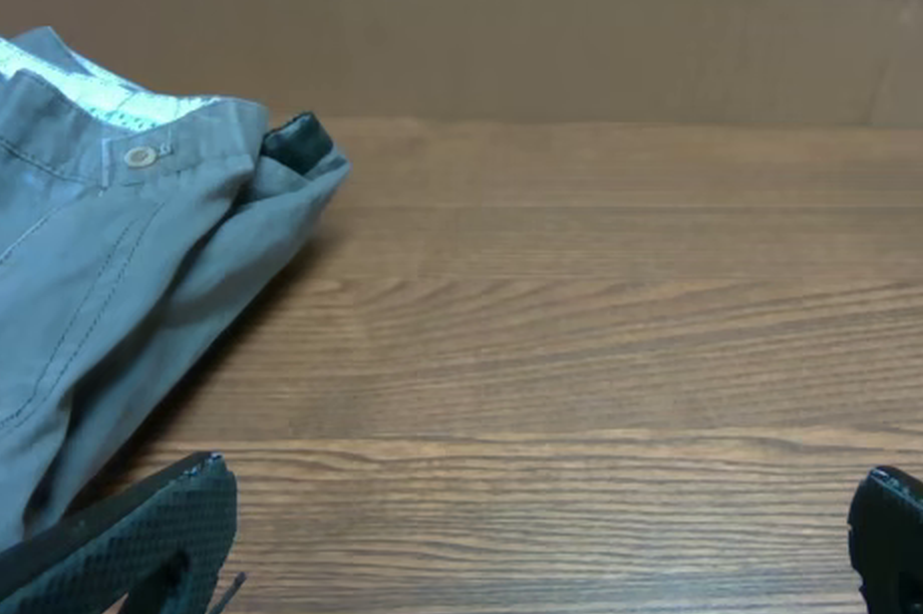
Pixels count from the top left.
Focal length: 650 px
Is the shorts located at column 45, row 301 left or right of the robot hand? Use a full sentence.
Compared with the jaws, the shorts located at column 45, row 301 is off to the left.
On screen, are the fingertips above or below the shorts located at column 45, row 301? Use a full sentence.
The fingertips appear below the shorts located at column 45, row 301 in the shot.
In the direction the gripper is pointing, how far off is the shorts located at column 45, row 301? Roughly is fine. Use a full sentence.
Along the tool axis, the shorts located at column 45, row 301 sits beyond the tool tip by 13 centimeters.
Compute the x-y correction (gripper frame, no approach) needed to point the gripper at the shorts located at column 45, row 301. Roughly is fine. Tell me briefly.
It's 18 centimeters to the left and 4 centimeters down.
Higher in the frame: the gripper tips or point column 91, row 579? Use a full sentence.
The gripper tips are higher in the frame.
